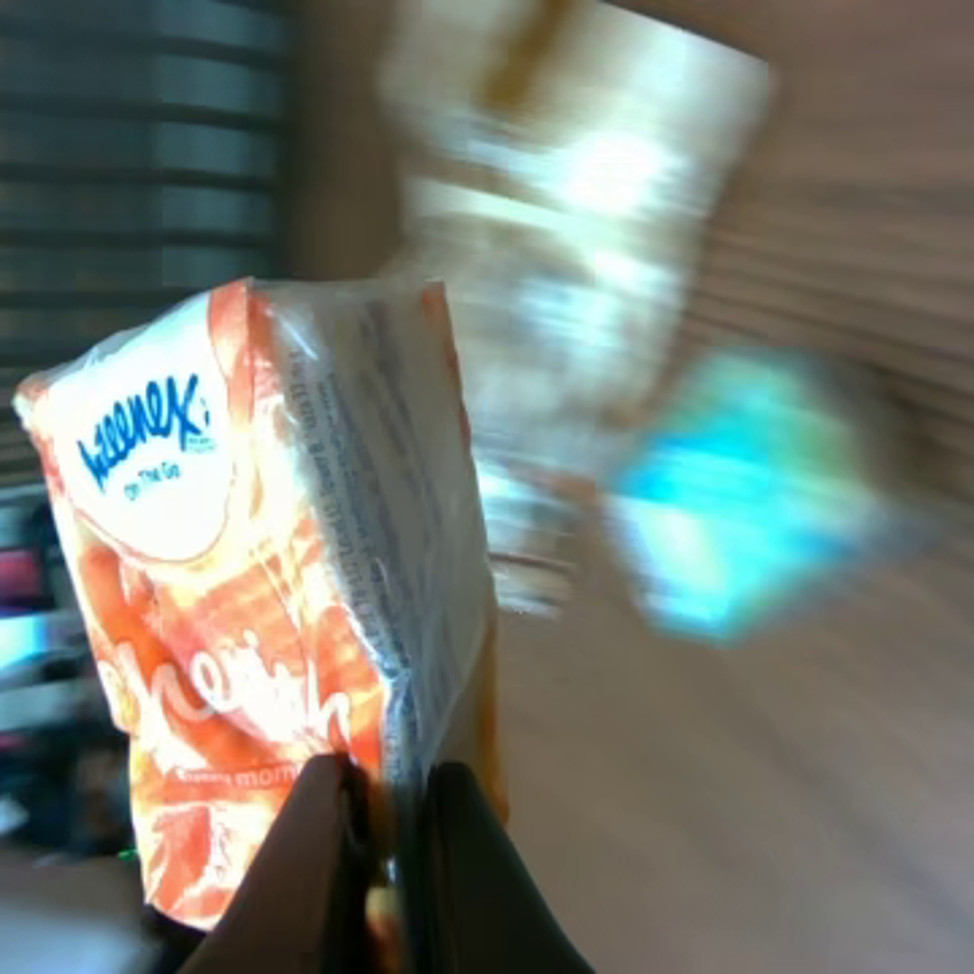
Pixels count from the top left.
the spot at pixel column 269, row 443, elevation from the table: 166mm
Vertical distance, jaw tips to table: 153mm
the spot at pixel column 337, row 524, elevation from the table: 161mm
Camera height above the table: 191mm
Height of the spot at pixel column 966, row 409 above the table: 0mm
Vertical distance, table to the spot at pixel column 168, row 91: 78mm
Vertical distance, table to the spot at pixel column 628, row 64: 26mm
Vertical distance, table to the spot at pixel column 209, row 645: 169mm
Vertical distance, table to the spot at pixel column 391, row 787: 159mm
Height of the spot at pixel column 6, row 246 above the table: 171mm
